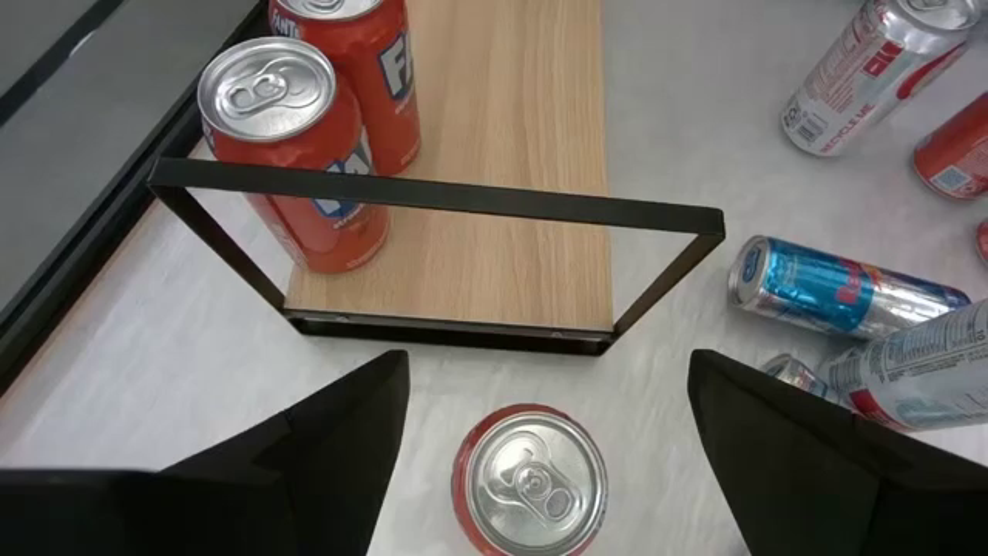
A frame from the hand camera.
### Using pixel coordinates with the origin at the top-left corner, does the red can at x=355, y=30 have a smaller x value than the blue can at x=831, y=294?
yes

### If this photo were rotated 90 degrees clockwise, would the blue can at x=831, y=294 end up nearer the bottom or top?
bottom

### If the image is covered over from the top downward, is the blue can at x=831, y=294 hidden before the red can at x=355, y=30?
no

